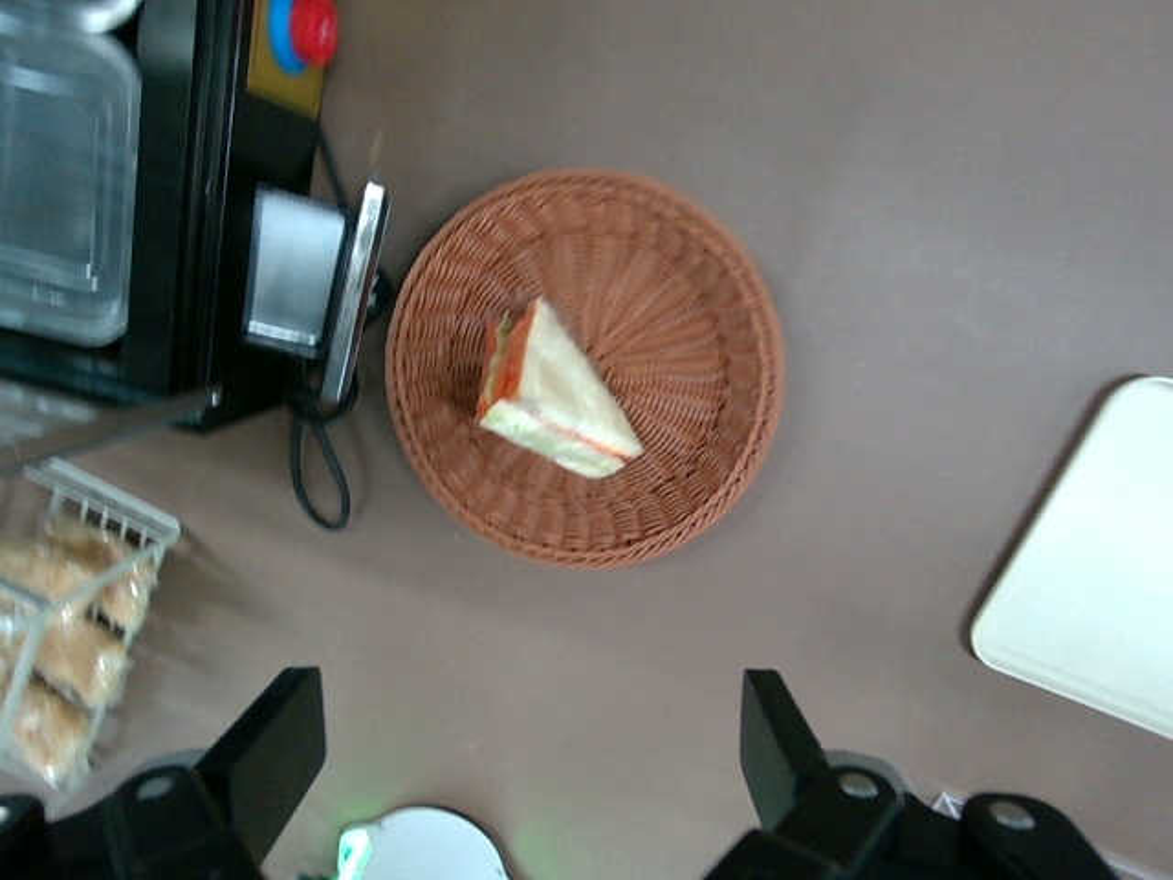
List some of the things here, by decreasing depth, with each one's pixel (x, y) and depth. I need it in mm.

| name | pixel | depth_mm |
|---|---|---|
| wrapped bread roll | [123, 602] | 615 |
| wrapped bread roll | [52, 736] | 611 |
| white wire basket | [48, 732] | 610 |
| wrapped bread roll | [79, 657] | 609 |
| wrapped bread roll | [50, 572] | 583 |
| white cutting board | [1082, 607] | 582 |
| brown wicker basket | [671, 312] | 538 |
| sandwich | [541, 393] | 462 |
| clear plastic container | [70, 98] | 444 |
| black appliance | [222, 121] | 429 |

